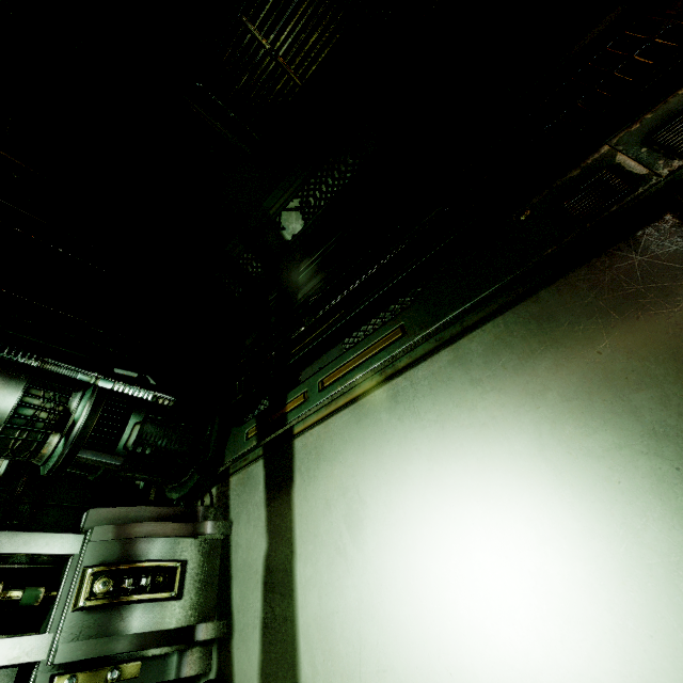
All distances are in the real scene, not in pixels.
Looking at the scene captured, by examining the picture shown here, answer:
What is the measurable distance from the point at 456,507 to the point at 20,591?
7.20 feet

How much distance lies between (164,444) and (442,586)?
1.93 m

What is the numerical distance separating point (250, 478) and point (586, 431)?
190 cm

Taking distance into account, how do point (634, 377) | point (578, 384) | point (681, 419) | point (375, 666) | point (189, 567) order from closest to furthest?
point (681, 419) → point (634, 377) → point (578, 384) → point (375, 666) → point (189, 567)

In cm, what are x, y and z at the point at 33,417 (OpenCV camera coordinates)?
(-172, 43, 191)

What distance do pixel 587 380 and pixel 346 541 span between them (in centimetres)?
119

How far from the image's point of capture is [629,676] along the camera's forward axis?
84 cm

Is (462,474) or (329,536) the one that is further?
(329,536)

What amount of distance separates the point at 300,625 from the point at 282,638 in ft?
0.44

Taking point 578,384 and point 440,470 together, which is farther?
point 440,470

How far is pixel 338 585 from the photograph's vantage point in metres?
1.48

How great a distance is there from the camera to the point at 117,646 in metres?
1.62

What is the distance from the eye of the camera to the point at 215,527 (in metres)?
2.10

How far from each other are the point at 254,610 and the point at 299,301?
76.4 inches

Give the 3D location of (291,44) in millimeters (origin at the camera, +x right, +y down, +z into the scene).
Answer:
(-442, -2650, 3045)

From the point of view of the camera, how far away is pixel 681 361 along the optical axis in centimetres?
100

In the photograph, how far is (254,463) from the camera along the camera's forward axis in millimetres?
2281

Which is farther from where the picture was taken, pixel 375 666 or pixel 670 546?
pixel 375 666

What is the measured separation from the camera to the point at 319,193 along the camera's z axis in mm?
2809

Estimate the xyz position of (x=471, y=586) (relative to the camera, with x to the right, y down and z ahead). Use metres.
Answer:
(0.43, 0.82, 1.14)

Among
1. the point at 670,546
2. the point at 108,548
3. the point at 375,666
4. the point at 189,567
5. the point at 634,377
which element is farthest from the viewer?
the point at 189,567

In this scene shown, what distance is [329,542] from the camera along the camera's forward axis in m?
1.61

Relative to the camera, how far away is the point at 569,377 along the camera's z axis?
1188 millimetres
